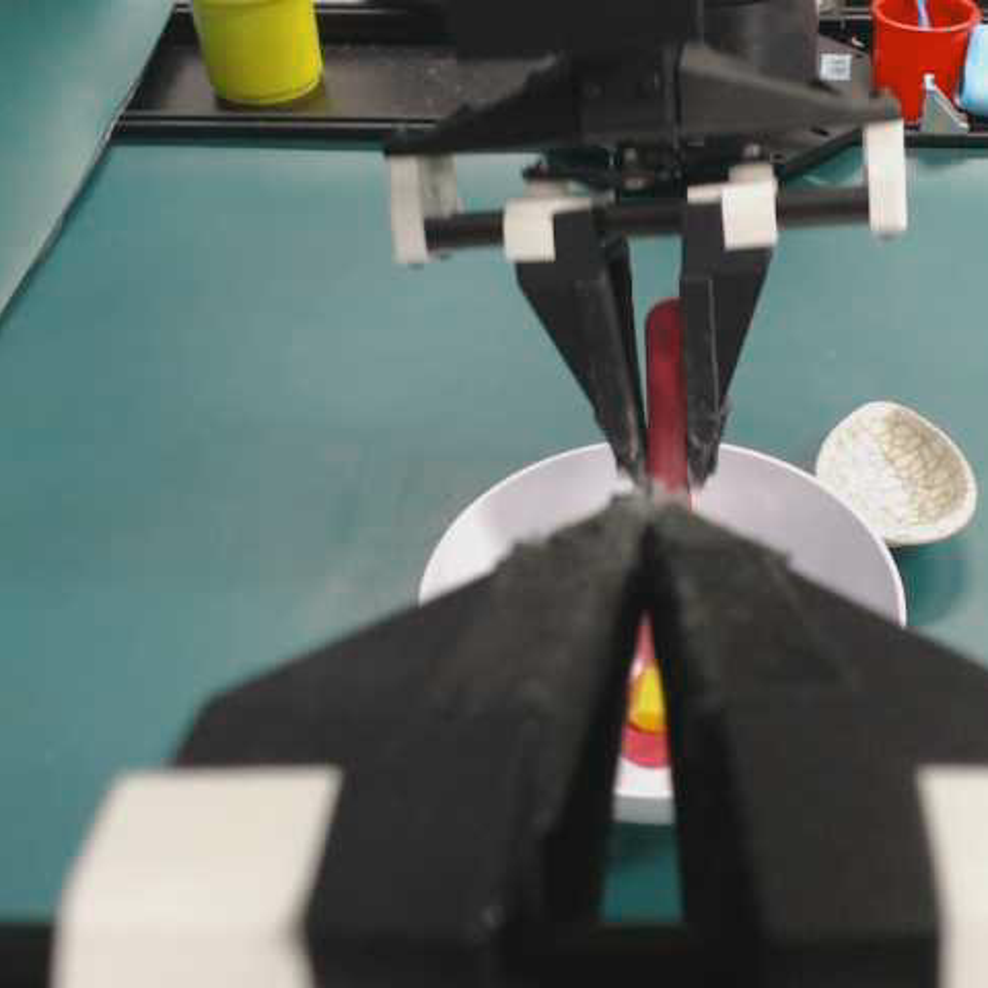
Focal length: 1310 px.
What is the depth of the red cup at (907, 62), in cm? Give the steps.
True size ≈ 5.3 cm
Opposite edges: (871, 62), (964, 62)
Size in pixels = 964 - 871 = 93 px
Depth = focal length × true size / size in pixels = 1310 × 5.3 / 93 = 74.7 cm
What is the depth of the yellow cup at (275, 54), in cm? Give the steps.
True size ≈ 6.7 cm
Opposite edges: (200, 54), (322, 54)
Size in pixels = 322 - 200 = 122 px
Depth = focal length × true size / size in pixels = 1310 × 6.7 / 122 = 71.9 cm
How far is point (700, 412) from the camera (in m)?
0.326
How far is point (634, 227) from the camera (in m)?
0.317
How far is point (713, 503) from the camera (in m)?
0.460
